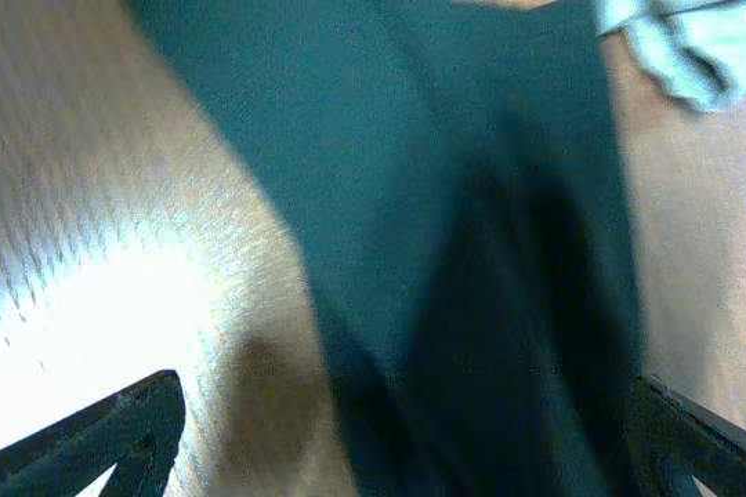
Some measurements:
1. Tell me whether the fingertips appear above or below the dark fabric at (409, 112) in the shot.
below
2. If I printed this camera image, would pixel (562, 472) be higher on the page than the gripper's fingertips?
no
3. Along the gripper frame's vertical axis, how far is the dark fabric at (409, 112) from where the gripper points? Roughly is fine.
up by 5 cm
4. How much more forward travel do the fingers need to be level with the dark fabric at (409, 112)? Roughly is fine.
~8 cm
